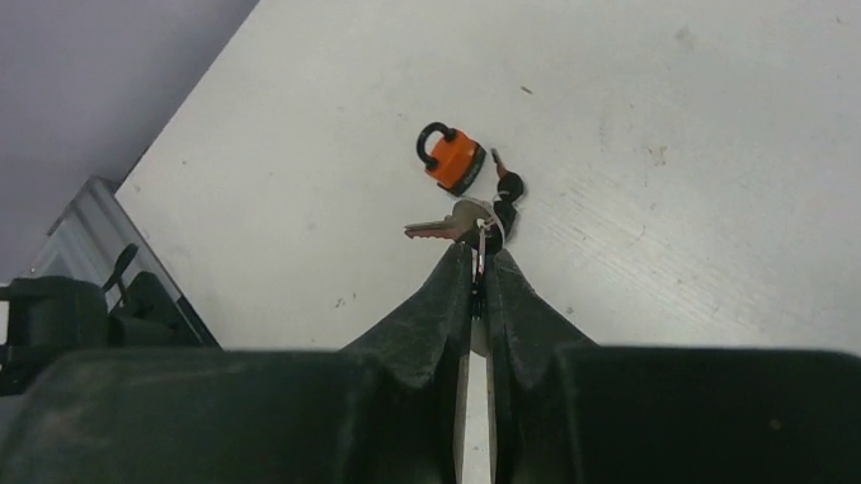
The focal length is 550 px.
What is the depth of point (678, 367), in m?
0.033
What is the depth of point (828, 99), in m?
0.364
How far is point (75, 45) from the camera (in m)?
0.591
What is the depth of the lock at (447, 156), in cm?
42.8
